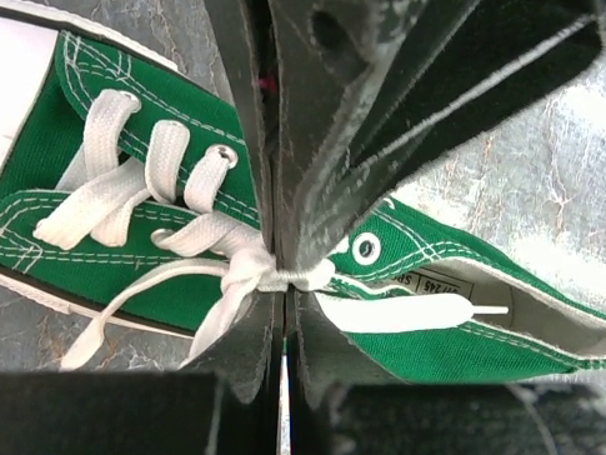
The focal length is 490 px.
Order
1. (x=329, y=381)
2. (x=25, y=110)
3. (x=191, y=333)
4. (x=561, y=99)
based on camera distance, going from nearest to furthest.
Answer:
(x=329, y=381), (x=25, y=110), (x=191, y=333), (x=561, y=99)

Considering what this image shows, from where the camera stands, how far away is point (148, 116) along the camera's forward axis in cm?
14.7

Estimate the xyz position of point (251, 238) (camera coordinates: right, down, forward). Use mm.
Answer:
(-15, 3, 138)

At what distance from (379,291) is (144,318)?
0.263 ft

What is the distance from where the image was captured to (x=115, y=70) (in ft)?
0.493

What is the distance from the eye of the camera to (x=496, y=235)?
23.5 cm

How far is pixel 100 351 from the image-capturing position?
188 mm

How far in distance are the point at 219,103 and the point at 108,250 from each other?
61 millimetres

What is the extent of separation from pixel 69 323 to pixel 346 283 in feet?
0.361

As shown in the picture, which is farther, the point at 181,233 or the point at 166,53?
the point at 166,53

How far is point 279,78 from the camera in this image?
0.225 feet

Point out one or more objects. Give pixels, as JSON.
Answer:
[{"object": "white lace", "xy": [116, 193]}]

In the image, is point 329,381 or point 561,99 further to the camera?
point 561,99

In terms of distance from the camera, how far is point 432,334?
179 millimetres

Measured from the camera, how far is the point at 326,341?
3.72 inches

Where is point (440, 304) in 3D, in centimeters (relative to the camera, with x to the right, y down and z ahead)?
(4.6, 2.6, 16.4)

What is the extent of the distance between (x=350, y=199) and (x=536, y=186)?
0.175 metres

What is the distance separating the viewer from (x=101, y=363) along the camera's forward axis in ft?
0.616
